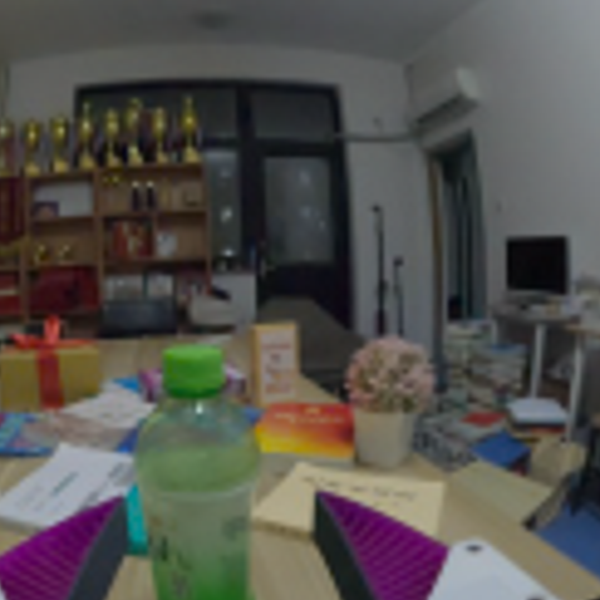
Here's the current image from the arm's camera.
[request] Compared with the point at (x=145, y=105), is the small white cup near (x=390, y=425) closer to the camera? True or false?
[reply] True
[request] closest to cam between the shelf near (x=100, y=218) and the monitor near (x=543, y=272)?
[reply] The monitor
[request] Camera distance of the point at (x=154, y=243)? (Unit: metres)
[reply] 2.99 m
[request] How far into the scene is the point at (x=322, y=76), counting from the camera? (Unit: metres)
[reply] 3.58 m
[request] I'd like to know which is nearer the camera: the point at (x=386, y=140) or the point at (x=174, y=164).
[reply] The point at (x=174, y=164)
